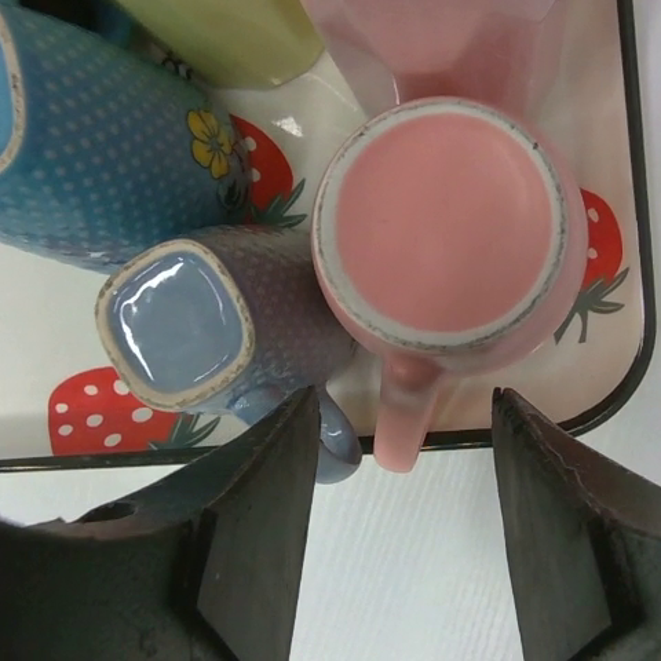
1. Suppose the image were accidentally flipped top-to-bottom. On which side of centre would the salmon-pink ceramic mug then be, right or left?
right
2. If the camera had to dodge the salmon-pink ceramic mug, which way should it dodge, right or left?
left
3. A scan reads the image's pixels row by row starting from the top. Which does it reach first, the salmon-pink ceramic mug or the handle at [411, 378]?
the salmon-pink ceramic mug
